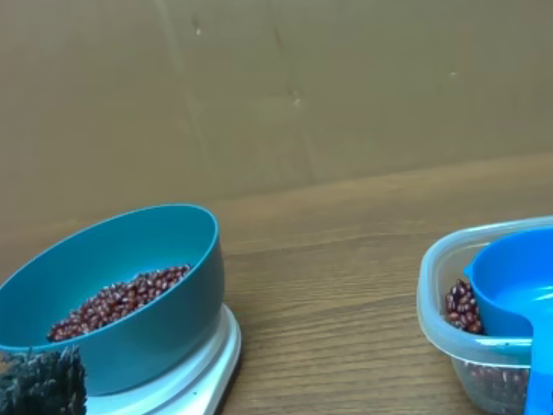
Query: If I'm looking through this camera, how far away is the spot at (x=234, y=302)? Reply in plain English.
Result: The distance between the lens and the spot at (x=234, y=302) is 46.0 centimeters.
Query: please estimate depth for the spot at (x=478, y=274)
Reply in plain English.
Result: The photo places the spot at (x=478, y=274) at a depth of 27.7 centimeters.
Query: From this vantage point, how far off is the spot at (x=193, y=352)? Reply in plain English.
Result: Relative to the camera, the spot at (x=193, y=352) sits at a depth of 34.5 centimeters.
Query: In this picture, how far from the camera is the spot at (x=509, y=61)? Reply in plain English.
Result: By my estimate, the spot at (x=509, y=61) is 52.0 centimeters from the camera.
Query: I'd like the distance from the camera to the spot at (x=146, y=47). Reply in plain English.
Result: The camera sees the spot at (x=146, y=47) at a depth of 62.7 centimeters.
